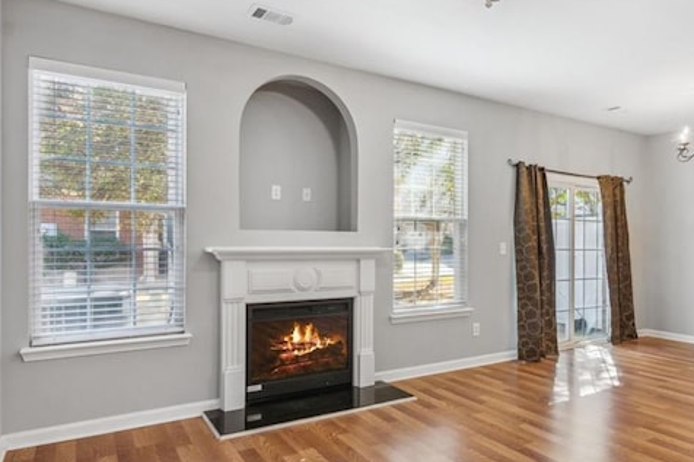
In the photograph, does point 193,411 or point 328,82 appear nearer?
point 193,411

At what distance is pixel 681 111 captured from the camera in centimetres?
533

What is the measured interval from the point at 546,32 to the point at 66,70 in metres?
3.24

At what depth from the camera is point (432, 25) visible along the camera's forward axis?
343 cm

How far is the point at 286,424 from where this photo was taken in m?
3.30

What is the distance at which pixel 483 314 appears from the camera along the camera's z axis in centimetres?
499

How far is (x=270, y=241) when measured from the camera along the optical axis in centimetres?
389

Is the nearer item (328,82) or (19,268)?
(19,268)

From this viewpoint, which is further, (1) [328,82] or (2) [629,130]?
(2) [629,130]

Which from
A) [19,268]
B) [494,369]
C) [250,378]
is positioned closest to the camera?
[19,268]

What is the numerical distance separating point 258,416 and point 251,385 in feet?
1.04

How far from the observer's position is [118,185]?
3368mm

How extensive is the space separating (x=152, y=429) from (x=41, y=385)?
0.73 m

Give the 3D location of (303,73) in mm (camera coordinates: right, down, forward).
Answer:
(-343, -1281, 4050)

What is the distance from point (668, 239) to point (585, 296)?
1595 mm

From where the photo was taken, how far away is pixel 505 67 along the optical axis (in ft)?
13.7

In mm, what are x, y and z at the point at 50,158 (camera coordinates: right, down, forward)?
(-1859, -452, 3187)

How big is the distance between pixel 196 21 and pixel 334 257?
198 centimetres

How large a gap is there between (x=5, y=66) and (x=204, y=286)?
71.0 inches

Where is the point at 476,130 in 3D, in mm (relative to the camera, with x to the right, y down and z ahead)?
(1350, -1041, 5016)

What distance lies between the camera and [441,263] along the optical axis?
4.81 m

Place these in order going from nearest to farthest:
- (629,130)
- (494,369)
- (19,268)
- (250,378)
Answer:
(19,268) < (250,378) < (494,369) < (629,130)

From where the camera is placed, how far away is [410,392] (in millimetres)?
4008
